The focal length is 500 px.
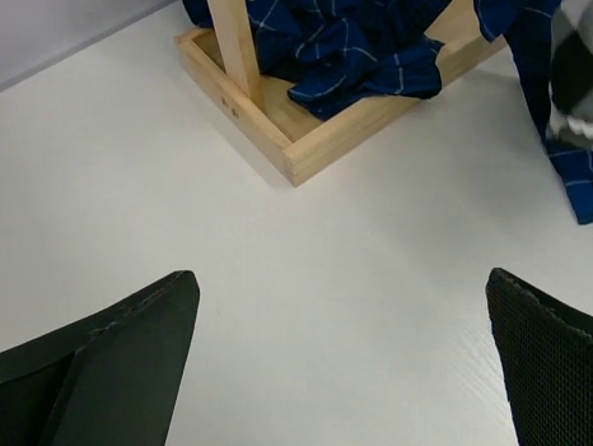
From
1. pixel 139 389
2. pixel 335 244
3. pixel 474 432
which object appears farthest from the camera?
pixel 335 244

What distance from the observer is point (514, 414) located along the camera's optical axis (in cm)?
12.1

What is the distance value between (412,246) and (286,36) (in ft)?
0.902

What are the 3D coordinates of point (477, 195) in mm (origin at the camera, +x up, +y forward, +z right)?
(29, 513, 192)

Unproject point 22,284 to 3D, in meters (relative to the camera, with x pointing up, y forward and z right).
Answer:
(-0.061, 0.512, -0.271)

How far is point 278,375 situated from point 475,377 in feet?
0.566

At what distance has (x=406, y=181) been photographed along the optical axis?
53.0 cm

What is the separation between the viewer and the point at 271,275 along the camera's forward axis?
1.609 ft

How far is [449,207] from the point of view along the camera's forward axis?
50.9 cm

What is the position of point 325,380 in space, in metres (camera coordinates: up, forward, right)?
(-0.137, 0.435, 0.026)

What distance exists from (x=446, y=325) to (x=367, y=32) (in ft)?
1.133

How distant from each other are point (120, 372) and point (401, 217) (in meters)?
0.432

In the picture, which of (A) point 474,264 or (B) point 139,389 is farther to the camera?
(A) point 474,264

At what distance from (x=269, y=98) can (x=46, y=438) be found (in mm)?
553

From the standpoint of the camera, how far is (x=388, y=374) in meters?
0.432

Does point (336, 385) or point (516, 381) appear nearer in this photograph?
point (516, 381)

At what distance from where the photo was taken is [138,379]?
0.366 feet

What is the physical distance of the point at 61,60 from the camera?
674 mm

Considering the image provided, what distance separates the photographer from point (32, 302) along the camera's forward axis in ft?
1.643

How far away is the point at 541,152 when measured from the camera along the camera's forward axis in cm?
53.3

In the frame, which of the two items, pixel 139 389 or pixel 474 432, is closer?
pixel 139 389

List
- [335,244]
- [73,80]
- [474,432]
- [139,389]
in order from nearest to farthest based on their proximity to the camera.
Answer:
[139,389]
[474,432]
[335,244]
[73,80]

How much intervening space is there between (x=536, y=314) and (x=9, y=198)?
0.593 m
